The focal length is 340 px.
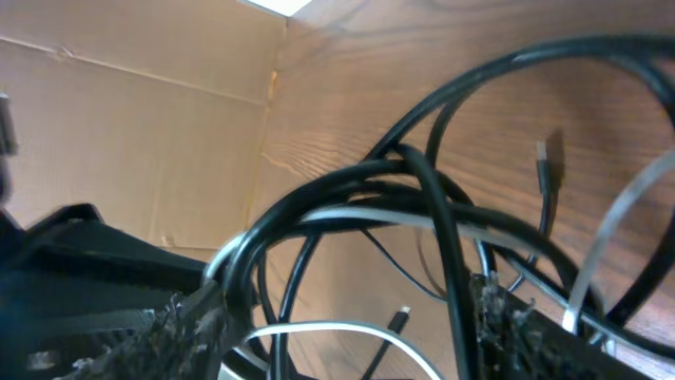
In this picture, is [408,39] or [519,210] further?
[408,39]

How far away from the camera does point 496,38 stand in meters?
0.29

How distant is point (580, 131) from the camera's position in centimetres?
22.0

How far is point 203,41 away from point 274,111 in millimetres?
218

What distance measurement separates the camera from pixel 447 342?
288mm

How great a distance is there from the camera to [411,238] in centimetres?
34.4

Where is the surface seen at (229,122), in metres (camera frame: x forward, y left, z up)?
(0.829, 0.254, 0.158)

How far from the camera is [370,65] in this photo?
1.512 ft

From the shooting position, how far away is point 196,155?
2.655 ft

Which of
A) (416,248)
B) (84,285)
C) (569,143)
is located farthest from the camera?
(416,248)

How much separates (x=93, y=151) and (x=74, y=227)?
711mm

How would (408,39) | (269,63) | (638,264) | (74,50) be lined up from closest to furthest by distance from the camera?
1. (638,264)
2. (408,39)
3. (74,50)
4. (269,63)

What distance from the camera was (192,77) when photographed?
0.77m

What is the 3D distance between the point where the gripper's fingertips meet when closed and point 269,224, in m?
0.03

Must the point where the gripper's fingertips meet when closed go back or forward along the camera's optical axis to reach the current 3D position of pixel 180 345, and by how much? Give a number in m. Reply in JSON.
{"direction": "back", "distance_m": 0.028}

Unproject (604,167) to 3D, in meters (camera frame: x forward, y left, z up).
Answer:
(0.205, -0.164, 0.013)

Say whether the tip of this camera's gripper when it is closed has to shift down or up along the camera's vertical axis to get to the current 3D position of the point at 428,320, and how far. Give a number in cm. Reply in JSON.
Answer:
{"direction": "down", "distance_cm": 8.5}

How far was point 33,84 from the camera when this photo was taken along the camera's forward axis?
25.64 inches

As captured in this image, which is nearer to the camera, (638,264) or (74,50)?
(638,264)

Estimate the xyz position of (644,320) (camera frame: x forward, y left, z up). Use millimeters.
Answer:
(180, -165, -70)

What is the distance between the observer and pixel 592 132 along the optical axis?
0.703 ft

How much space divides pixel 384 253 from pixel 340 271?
102 millimetres

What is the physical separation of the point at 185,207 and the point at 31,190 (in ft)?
0.95

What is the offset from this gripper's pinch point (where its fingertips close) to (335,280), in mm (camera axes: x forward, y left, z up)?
(366, -2, -89)

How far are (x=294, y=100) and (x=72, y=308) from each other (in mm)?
638

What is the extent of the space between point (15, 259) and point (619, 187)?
0.29 m

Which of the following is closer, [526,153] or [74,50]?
[526,153]
